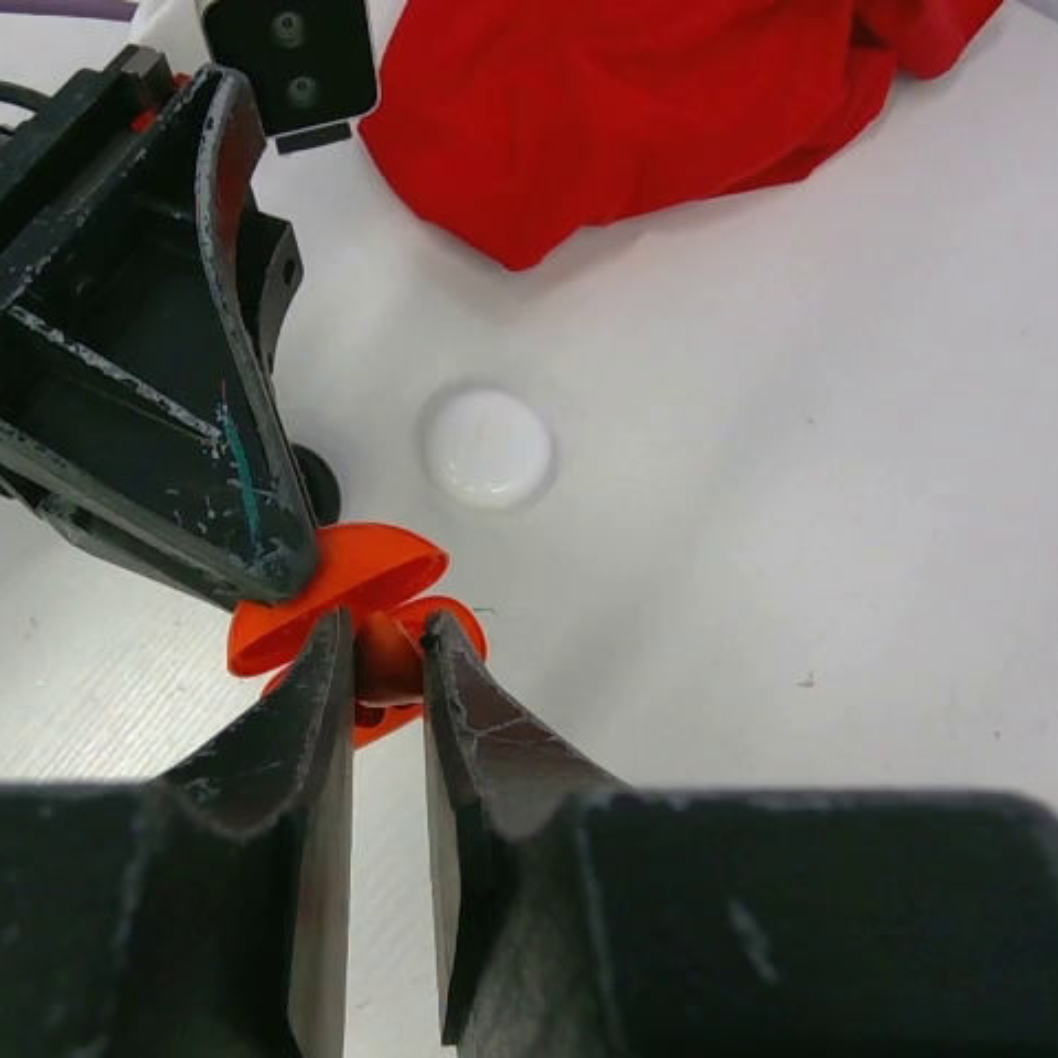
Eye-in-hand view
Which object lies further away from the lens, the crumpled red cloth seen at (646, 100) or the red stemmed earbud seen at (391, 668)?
That's the crumpled red cloth.

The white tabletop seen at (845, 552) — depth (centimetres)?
It's roughly 33.8 cm from the lens.

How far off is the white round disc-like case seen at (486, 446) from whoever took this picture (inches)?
The depth is 13.4 in.

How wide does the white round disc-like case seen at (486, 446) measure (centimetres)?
Something like 5.2 cm.

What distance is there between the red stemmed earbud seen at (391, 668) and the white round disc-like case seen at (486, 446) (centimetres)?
Estimated: 20.9 cm.

